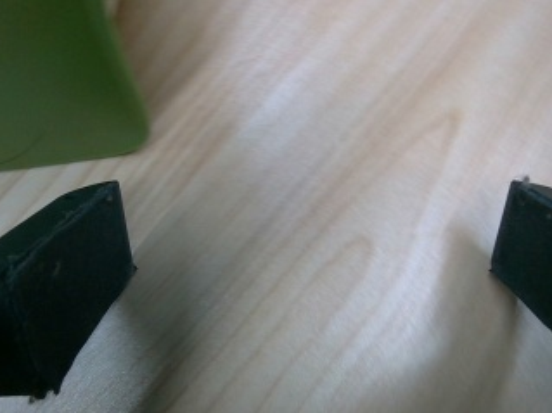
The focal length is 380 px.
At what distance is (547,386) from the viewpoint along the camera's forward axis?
0.098 m

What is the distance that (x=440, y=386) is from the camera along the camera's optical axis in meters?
0.099

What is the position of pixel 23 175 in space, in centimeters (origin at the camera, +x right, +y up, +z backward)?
(-7.6, 0.9, -11.3)

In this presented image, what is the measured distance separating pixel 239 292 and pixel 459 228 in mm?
69

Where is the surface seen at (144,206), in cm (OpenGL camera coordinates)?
(-4.1, 0.0, -11.7)

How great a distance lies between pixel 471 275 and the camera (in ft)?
0.357

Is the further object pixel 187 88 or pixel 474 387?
pixel 187 88

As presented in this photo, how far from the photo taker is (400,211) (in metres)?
0.116

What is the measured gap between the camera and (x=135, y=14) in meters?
0.144

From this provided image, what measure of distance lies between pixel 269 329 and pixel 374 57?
10.1 cm

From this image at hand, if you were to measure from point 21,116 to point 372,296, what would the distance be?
105 mm

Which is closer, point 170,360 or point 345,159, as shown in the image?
point 170,360

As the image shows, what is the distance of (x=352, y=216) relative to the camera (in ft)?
0.378

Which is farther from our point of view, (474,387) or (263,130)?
(263,130)

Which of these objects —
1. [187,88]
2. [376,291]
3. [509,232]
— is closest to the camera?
[509,232]

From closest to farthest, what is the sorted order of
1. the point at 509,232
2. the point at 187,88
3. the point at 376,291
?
the point at 509,232 < the point at 376,291 < the point at 187,88

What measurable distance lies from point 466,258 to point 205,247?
78 mm

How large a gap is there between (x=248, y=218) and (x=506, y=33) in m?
0.121

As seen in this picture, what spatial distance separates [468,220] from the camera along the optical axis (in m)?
0.115

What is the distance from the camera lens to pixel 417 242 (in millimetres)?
112

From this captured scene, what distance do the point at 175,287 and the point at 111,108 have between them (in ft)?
0.171

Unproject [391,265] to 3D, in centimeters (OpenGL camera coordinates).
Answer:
(3.4, -1.7, -11.0)

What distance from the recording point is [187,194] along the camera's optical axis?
0.388 ft
